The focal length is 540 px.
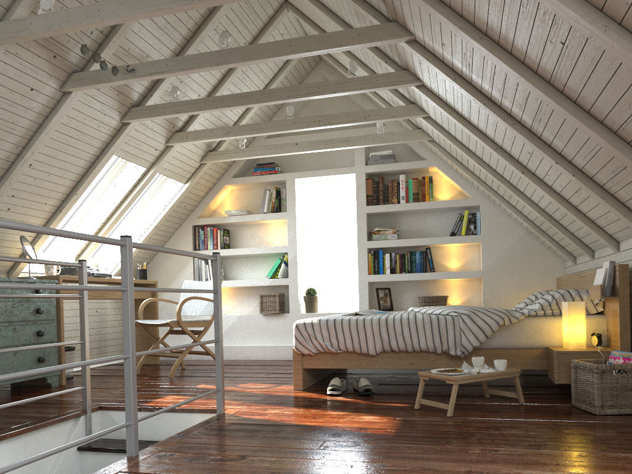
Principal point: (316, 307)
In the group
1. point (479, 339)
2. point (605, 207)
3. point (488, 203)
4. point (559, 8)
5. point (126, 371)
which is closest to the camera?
point (559, 8)

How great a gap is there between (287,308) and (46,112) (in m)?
2.90

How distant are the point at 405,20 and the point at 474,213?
2560mm

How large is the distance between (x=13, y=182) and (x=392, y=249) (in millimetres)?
3244

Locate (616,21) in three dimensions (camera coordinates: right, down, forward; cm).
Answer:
(80, -76, 145)

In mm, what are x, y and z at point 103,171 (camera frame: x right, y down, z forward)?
(-1775, -1133, 4531)

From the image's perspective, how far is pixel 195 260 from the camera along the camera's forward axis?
563 cm

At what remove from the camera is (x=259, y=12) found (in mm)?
4065

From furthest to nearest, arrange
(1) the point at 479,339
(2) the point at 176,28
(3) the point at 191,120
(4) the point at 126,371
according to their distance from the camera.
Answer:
(3) the point at 191,120 > (2) the point at 176,28 > (1) the point at 479,339 > (4) the point at 126,371

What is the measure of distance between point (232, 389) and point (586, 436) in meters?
2.13

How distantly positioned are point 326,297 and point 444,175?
167 centimetres

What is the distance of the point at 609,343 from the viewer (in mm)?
2933

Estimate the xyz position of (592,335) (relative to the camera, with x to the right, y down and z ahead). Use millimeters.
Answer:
(1511, 153, 2970)

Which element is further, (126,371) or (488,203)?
(488,203)

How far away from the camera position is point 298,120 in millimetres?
4127

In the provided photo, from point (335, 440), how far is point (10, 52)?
103 inches

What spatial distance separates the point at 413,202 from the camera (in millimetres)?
5035

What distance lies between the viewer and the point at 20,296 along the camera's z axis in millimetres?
2549

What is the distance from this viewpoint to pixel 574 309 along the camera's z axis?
286cm

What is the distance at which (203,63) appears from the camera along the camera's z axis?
3016 mm

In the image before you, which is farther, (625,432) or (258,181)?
(258,181)

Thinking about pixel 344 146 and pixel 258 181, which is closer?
pixel 344 146

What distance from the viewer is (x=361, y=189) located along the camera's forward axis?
5154 millimetres
